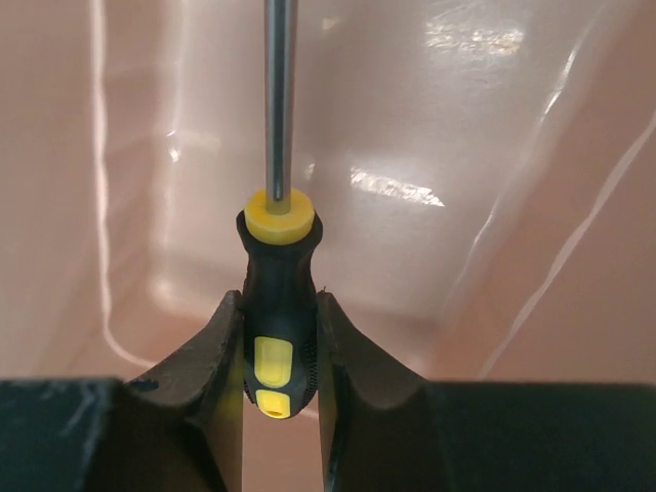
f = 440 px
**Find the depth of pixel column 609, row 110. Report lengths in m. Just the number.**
0.170

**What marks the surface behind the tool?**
The smooth, pinkish surface has shiny white highlights and pale streaks of reflected light.

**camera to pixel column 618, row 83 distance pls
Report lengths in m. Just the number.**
0.168

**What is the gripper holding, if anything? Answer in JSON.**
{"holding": "screwdriver", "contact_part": "handle"}

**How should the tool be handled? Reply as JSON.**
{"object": "screwdriver", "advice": "Grip it firmly by the handle and keep the tip pointed away from people."}

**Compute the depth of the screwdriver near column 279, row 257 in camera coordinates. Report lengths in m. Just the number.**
0.113

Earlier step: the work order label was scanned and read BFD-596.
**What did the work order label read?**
BFD-596

